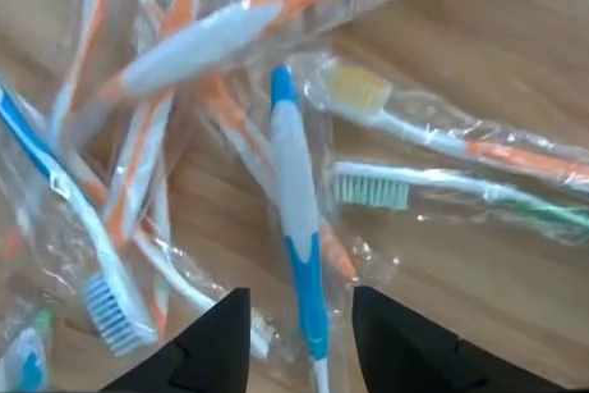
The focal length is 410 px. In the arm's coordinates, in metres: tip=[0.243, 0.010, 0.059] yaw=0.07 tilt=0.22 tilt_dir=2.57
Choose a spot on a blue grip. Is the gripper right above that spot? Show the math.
Blue grip: pixel (313, 315)
Spot straight below the gripper: (320, 246)
Gap right in the image ~ -0.002 m
Gap up in the image ~ -0.029 m
Image right, in the arm's axes = (cos(yaw), sin(yaw)) = (cos(0.07), sin(0.07)) = (0.998, 0.070)
Image up, in the arm's axes = (-sin(yaw), cos(yaw)) = (-0.070, 0.998)
Move = gap right * image right + gap up * image up = -0.002 * (0.998, 0.070) + (-0.029) * (-0.070, 0.998) = (0.000, -0.029) m
New position = tip + move = (0.243, 0.010) + (0.000, -0.029) = (0.243, -0.019) m
Length of the move = sqrt(0.000**2 + (-0.029)**2) = 0.029 m
Lined up (within 0.02 m)? 0.029 >= 0.02, so no
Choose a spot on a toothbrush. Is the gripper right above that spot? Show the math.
Toothbrush: pixel (293, 164)
Spot straight below the gripper: (320, 246)
Gap right in the image ~ -0.011 m
Gap up in the image ~ 0.032 m
Image right, in the arm's axes = (cos(yaw), sin(yaw)) = (cos(0.07), sin(0.07)) = (0.998, 0.070)
Image up, in the arm's axes = (-sin(yaw), cos(yaw)) = (-0.070, 0.998)
Move = gap right * image right + gap up * image up = -0.011 * (0.998, 0.070) + 0.032 * (-0.070, 0.998) = (-0.013, 0.031) m
New position = tip + move = (0.243, 0.010) + (-0.013, 0.031) = (0.230, 0.041) m
Length of the move = sqrt((-0.013)**2 + 0.031**2) = 0.034 m
Lined up (within 0.02 m)? 0.034 >= 0.02, so no
